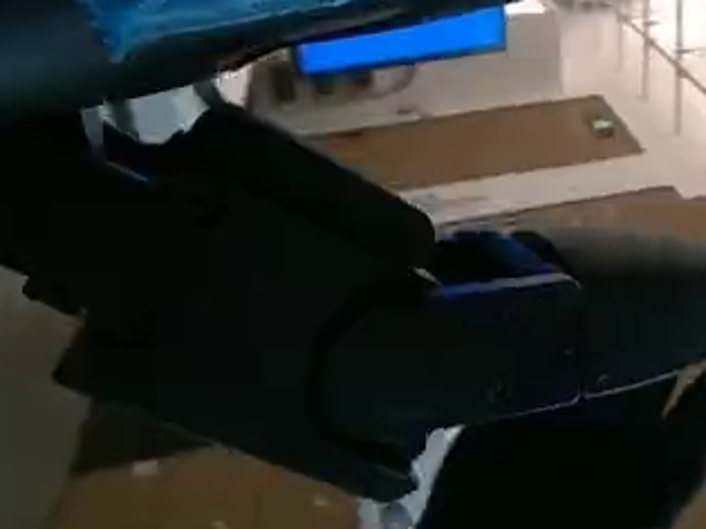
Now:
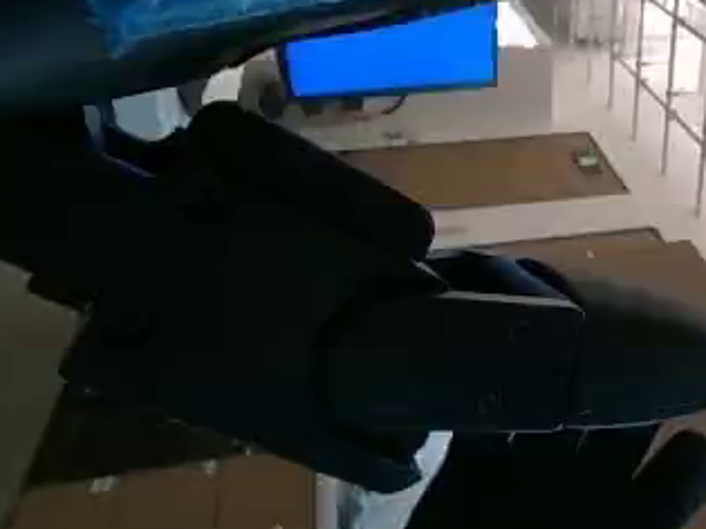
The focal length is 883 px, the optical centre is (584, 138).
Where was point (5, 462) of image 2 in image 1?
[50, 451]
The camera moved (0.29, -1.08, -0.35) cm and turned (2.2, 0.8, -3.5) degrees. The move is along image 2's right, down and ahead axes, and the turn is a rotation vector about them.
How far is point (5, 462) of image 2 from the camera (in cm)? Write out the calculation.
Same point in image 1: (50, 451)
Lens distortion: too large to triangulate
Estimated depth: about 223.2 cm
